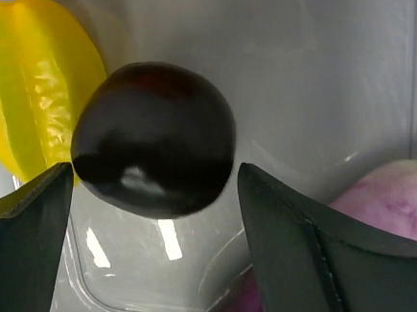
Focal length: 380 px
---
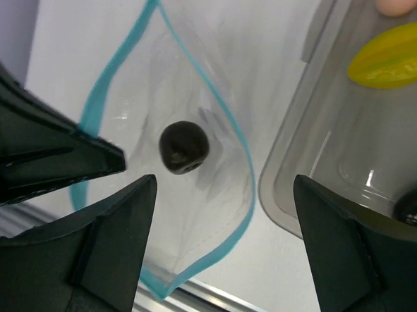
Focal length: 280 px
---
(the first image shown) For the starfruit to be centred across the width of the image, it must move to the right.
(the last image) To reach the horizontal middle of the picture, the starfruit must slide left.
